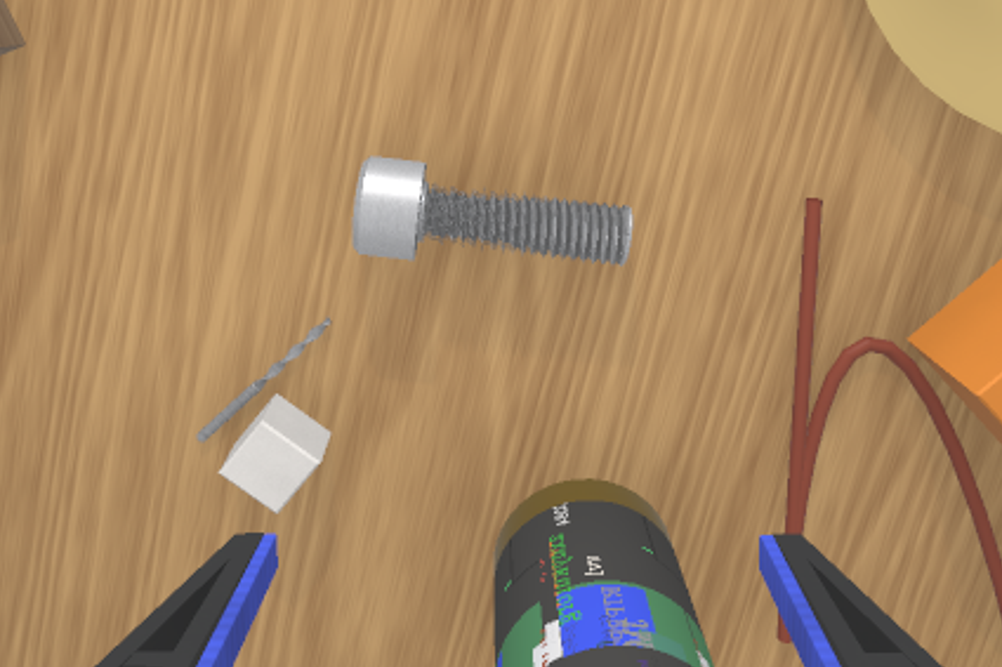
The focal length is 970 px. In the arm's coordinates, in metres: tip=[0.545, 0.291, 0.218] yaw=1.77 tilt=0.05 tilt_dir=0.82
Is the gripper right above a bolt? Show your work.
Bolt: pixel (534, 225)
Spot straight below the gripper: (499, 235)
Gap right in the image ≈ 0.011 m
Gap up in the image ≈ 0.004 m
Image right, in the arm's axes = (cos(yaw), sin(yaw)) = (cos(1.77), sin(1.77)) = (-0.198, 0.980)
Image up, in the arm's axes = (-sin(yaw), cos(yaw)) = (-0.980, -0.198)
Move = gap right · image right + gap up · image up = 0.011 · (-0.198, 0.980) + 0.004 · (-0.980, -0.198) = (-0.006, 0.010) m
New position = tip + move = (0.545, 0.291) + (-0.006, 0.010) = (0.539, 0.301) m
Length of the move = √((-0.006)² + 0.010²) = 0.012 m
Lined up (within 0.02 m)? 0.012 < 0.02, so yes
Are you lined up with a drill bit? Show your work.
Drill bit: pixel (258, 385)
Spot straight below the gripper: (499, 235)
Gap right in the image ≈ -0.081 m
Gap up in the image ≈ -0.055 m
Image right, in the arm's axes = (cos(yaw), sin(yaw)) = (cos(1.77), sin(1.77)) = (-0.198, 0.980)
Image up, in the arm's axes = (-sin(yaw), cos(yaw)) = (-0.980, -0.198)
Move = gap right · image right + gap up · image up = -0.081 · (-0.198, 0.980) + (-0.055) · (-0.980, -0.198) = (0.070, -0.068) m
New position = tip + move = (0.545, 0.291) + (0.070, -0.068) = (0.615, 0.223) m
Length of the move = √(0.070² + (-0.068)²) = 0.098 m
Lined up (within 0.02 m)? 0.098 ≥ 0.02, so no
